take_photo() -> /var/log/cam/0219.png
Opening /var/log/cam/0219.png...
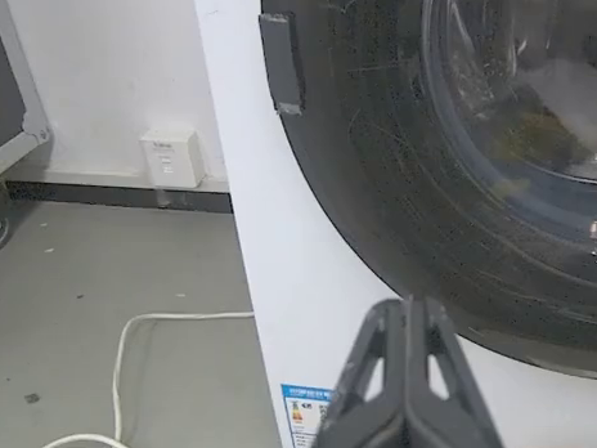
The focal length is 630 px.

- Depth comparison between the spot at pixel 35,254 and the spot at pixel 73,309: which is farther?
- The spot at pixel 35,254.
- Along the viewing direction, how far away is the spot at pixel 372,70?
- ~0.419 meters.
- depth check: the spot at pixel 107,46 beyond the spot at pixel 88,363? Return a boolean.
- True
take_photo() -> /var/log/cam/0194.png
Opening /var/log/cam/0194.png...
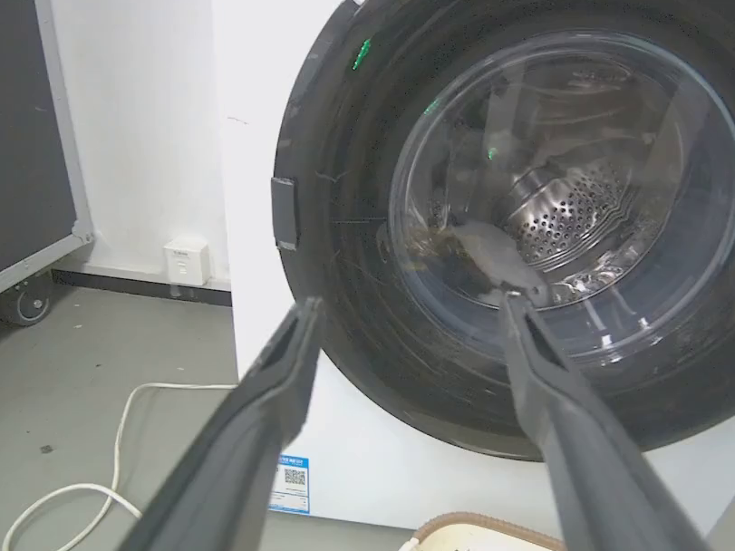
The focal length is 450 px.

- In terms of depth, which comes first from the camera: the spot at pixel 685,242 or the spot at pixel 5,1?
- The spot at pixel 685,242.
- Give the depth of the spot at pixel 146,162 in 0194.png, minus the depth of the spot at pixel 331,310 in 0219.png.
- 0.489 meters.
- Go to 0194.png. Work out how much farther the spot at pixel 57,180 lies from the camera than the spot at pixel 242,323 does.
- ~0.541 meters.
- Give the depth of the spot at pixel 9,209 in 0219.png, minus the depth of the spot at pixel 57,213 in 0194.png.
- 0.245 meters.
